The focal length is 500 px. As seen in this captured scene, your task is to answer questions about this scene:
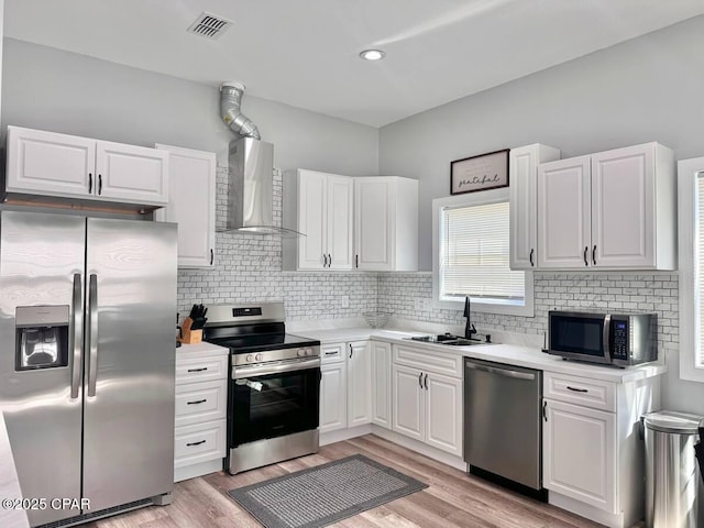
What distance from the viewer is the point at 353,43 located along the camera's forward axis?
3.44 m

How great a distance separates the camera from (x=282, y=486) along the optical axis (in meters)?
3.45

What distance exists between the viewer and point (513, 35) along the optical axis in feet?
10.9

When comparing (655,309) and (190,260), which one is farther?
(190,260)

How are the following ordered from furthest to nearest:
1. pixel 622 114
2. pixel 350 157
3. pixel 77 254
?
1. pixel 350 157
2. pixel 622 114
3. pixel 77 254

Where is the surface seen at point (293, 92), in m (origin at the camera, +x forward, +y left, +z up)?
(4.38, 0.51, 1.49)

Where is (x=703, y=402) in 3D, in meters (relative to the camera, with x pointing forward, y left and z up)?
(3.00, -2.10, -0.82)

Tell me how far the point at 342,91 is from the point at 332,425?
2861 millimetres

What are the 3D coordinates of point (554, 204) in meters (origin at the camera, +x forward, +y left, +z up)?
(3.41, -1.37, 0.41)

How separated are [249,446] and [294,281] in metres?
1.60

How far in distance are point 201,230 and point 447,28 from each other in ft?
7.37

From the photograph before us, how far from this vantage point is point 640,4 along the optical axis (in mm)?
2932

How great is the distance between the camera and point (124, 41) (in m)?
3.43

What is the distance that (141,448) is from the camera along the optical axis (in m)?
3.09

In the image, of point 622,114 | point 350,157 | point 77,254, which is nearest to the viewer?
point 77,254

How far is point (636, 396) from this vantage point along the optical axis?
2.99 meters

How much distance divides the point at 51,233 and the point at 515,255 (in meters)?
3.00

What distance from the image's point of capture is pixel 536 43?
3.43m

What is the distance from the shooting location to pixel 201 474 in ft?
11.9

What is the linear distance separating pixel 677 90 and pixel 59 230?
3792 millimetres

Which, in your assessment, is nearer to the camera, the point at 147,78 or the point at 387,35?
the point at 387,35

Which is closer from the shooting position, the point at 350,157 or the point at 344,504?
the point at 344,504

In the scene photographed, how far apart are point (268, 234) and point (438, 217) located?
1.58 metres
